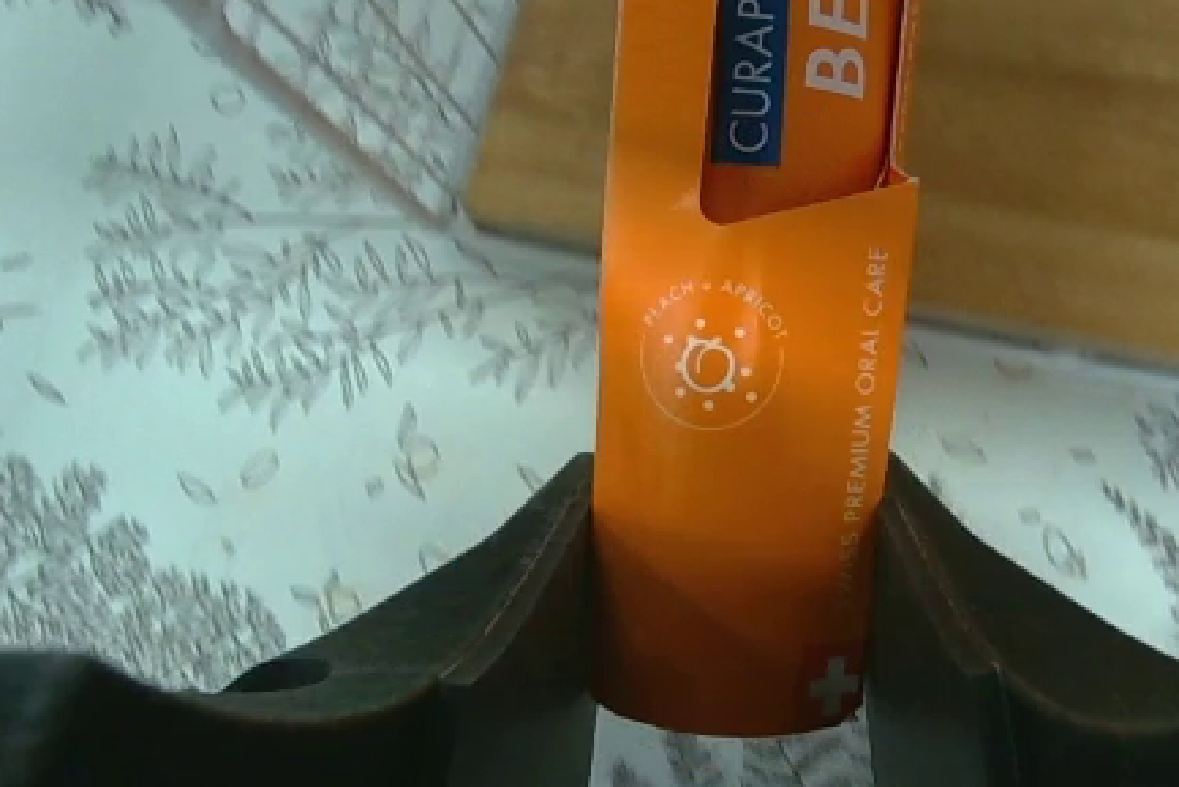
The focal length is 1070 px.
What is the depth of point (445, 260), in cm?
19.6
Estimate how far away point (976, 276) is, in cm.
17.2
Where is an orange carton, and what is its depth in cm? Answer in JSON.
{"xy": [758, 221], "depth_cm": 11.6}
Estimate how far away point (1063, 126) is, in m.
0.176
